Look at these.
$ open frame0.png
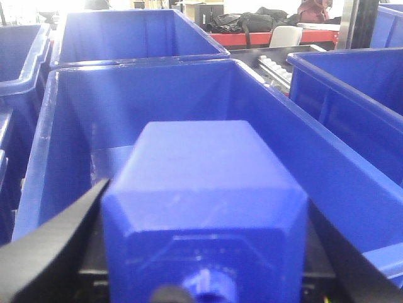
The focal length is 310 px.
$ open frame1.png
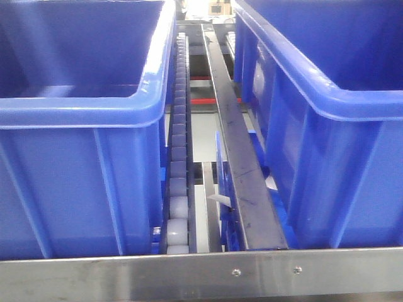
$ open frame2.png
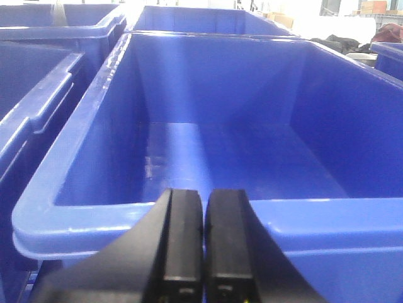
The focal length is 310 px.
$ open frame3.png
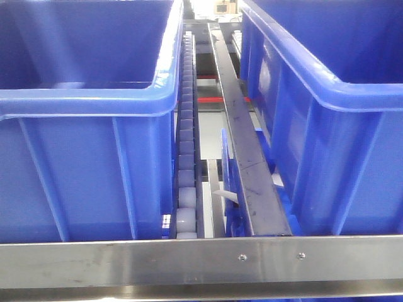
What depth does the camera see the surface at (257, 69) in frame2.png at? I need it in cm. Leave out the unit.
57.1
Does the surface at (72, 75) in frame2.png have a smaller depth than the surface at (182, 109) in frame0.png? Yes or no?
Yes
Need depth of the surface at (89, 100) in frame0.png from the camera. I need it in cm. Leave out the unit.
55.7
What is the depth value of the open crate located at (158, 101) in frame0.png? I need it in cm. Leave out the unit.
60.1
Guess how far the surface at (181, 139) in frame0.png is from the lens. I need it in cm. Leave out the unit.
10.1
